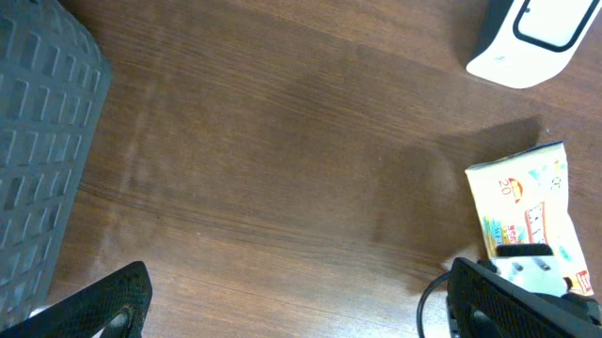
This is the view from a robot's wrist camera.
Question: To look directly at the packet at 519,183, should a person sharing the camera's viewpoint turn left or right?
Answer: Right

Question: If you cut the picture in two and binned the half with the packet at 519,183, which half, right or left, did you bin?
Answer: Right

